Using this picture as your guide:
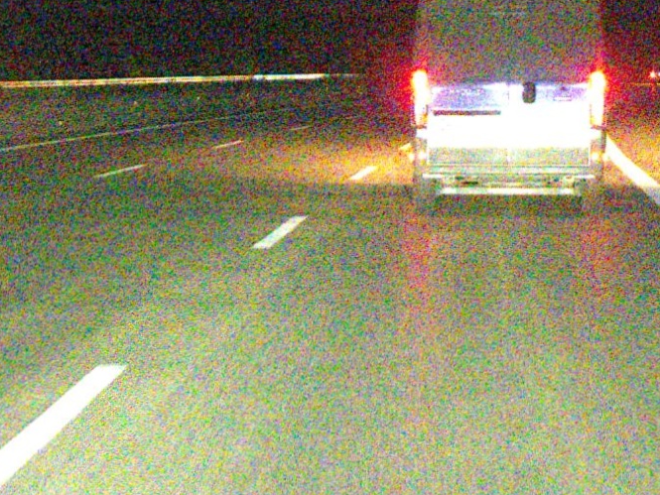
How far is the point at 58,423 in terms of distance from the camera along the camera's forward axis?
14426 mm

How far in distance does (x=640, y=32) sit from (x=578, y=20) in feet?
2.09

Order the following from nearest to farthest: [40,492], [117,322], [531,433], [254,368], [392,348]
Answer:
[40,492] < [531,433] < [254,368] < [392,348] < [117,322]

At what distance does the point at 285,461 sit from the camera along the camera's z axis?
1314 centimetres

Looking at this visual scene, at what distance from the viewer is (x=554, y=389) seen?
16.1m

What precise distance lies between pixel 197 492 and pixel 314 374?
468 centimetres

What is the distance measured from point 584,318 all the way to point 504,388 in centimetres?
449

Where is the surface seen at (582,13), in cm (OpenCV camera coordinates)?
(249, -230, 3345)

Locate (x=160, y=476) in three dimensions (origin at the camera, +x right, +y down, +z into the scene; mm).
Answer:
(-628, 841, 12662)

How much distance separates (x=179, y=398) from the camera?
51.1 feet

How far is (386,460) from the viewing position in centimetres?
1323

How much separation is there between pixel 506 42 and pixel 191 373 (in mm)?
17102

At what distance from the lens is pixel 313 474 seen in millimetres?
12780

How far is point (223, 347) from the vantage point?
1830cm

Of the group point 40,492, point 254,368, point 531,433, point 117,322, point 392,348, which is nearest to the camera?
point 40,492

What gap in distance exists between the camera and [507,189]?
1366 inches

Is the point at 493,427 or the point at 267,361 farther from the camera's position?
the point at 267,361

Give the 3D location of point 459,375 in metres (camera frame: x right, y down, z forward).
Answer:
(0.64, 0.63, 16.84)

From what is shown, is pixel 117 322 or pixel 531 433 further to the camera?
pixel 117 322

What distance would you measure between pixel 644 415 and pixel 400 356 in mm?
3149

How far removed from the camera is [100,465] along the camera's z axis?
42.7ft

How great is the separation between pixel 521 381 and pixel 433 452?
2.99 meters

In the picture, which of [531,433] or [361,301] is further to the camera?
[361,301]
